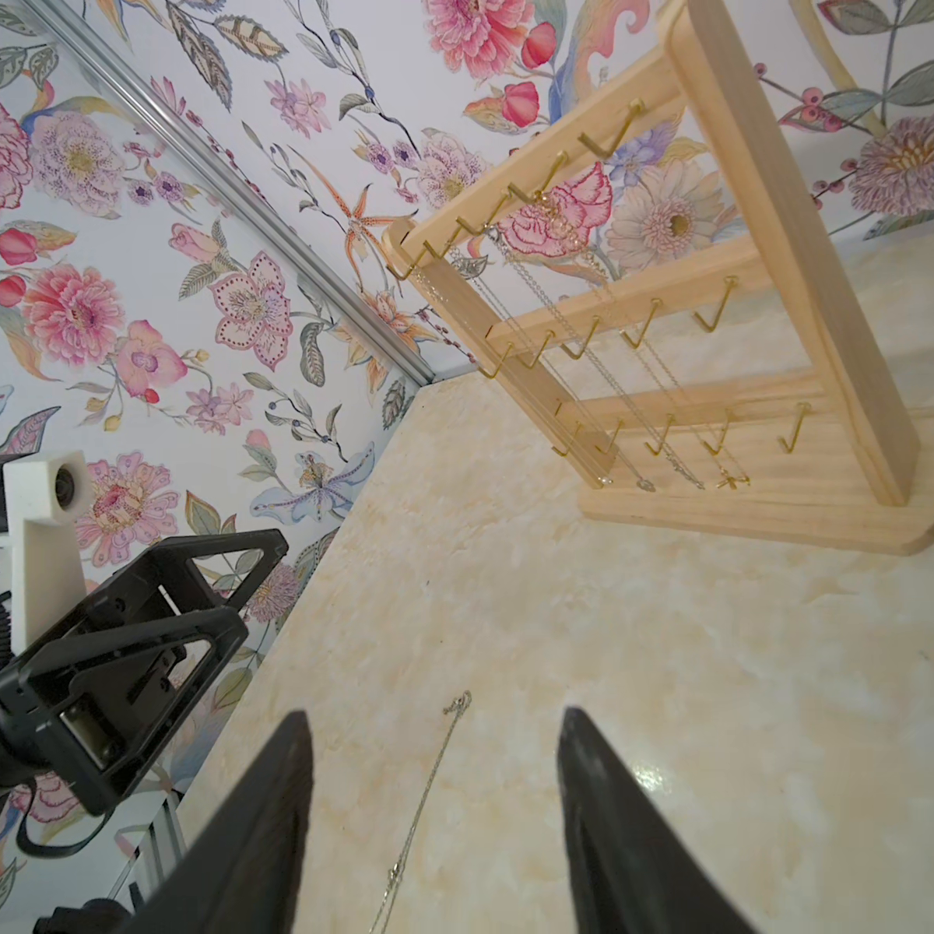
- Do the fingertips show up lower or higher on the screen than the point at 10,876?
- higher
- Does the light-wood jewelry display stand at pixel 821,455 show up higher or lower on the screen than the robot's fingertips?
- higher
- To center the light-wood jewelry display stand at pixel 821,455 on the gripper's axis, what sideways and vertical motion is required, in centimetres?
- right: 25.1 centimetres, down: 6.8 centimetres
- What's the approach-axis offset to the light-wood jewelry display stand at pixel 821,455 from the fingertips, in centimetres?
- 24.2 centimetres
